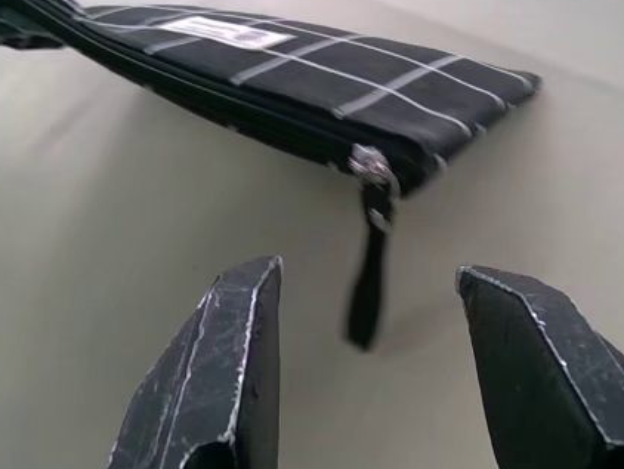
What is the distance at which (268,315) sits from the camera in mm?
75

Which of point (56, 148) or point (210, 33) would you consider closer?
point (210, 33)

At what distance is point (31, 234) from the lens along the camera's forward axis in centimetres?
27.5

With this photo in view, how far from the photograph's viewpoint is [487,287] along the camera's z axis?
0.285 ft

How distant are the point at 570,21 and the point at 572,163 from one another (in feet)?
0.249

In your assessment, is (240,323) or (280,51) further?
(280,51)

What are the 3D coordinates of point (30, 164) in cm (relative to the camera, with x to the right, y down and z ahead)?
(-14.4, -3.6, 30.0)

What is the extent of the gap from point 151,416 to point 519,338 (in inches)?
1.81

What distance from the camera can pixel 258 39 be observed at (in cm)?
20.9

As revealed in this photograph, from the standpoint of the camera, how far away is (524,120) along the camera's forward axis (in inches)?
8.74

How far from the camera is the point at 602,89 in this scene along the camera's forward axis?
22.0 centimetres

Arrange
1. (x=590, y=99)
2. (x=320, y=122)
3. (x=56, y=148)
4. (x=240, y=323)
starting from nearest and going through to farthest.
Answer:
(x=240, y=323)
(x=320, y=122)
(x=590, y=99)
(x=56, y=148)

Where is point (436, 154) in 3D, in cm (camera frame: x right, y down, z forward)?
(3.2, -2.1, 15.0)

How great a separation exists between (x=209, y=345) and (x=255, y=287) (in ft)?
0.038

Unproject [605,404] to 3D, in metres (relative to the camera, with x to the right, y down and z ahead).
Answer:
(0.031, 0.018, 0.061)

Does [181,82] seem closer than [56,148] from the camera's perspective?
Yes

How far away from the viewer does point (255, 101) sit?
0.537 feet

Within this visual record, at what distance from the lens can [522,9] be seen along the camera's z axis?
0.253 metres

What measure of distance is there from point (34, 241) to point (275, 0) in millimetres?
171

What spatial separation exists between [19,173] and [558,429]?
29.7 cm

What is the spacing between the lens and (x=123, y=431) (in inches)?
2.43

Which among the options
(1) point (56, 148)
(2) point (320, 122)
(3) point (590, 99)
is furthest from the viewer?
(1) point (56, 148)

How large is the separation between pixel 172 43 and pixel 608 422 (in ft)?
0.576
